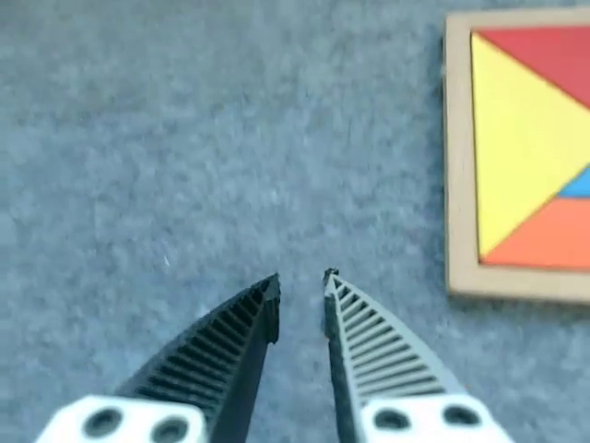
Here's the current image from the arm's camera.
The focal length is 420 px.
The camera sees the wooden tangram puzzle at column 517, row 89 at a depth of 15.9 cm.
